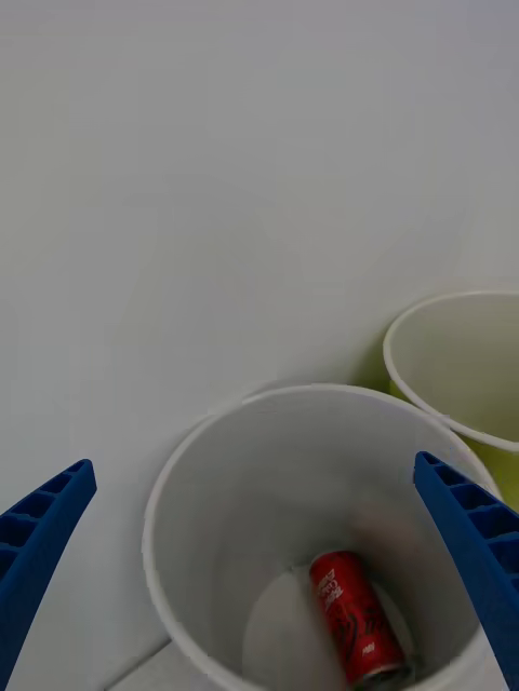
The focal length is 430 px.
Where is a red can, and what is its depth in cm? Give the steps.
Location: (354, 618)
Endpoints: (328, 632), (383, 608)
Size in pixels = sqrt((383 - 328)^2 + (632 - 608)^2) = 60 px
Actual size ≈ 4.9 cm
Distance from the camera = focal length * actual size / size in pixels = 430 * 4.9 / 60 = 35.1 cm
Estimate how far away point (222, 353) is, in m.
0.301
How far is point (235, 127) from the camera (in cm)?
24.6
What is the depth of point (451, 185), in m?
0.369
